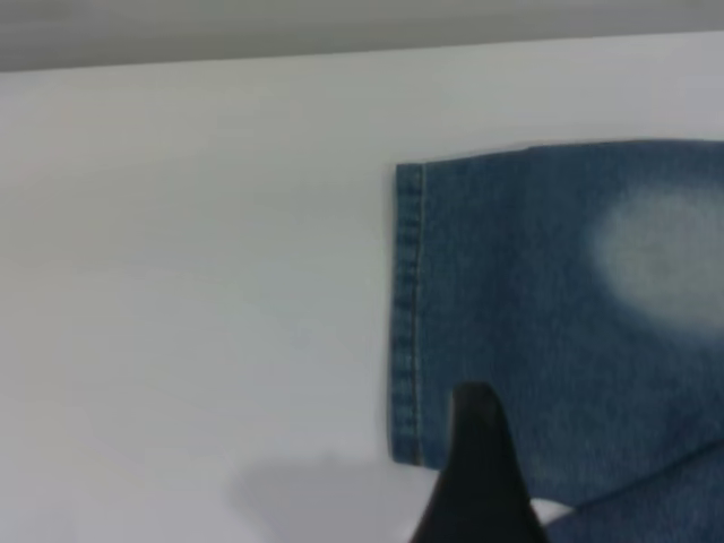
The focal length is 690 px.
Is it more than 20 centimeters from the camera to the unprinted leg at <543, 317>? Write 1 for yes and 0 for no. 1
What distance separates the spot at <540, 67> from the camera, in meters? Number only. 0.486
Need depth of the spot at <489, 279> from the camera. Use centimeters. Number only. 42.1
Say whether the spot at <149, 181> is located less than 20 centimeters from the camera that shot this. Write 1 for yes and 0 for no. 0
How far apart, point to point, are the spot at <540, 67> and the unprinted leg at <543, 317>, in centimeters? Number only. 18.7
